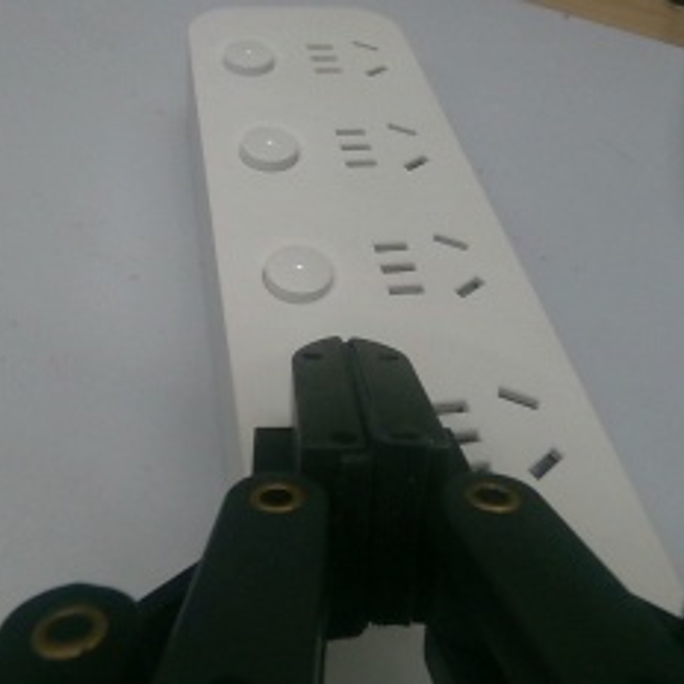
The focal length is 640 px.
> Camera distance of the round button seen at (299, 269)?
Roughly 14 cm from the viewpoint.
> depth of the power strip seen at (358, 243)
Roughly 14 cm.
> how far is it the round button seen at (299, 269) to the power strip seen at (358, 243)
The distance is about 2 cm.
